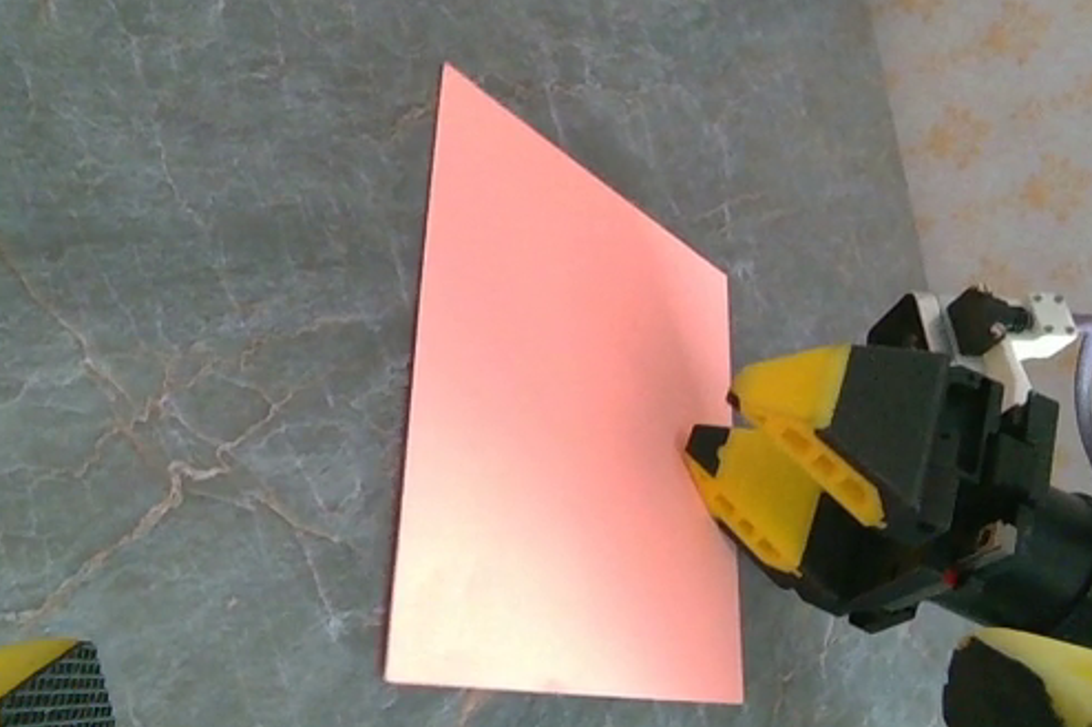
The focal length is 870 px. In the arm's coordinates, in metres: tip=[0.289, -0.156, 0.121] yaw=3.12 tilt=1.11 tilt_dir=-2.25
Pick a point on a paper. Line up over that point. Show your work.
Paper: at (567, 564)
Spot straight below the gripper: (58, 671)
Offset right in the picture ~ 0.155 m
Offset up in the picture ~ 0.031 m
Picture right, in the arm's axes = (cos(yaw), sin(yaw)) = (cos(3.12), sin(3.12)) = (-1.000, 0.022)
Picture up, in the arm's axes = (-sin(yaw), cos(yaw)) = (-0.022, -1.000)
Move = offset right * picture right + offset up * picture up = 0.155 * (-1.000, 0.022) + 0.031 * (-0.022, -1.000) = (-0.156, -0.028) m
Target = tip + move = (0.289, -0.156) + (-0.156, -0.028) = (0.133, -0.184) m
Length of the move = sqrt((-0.156)**2 + (-0.028)**2) = 0.158 m
Lined up before the move (within 0.02 m)? 0.158 >= 0.02, so no
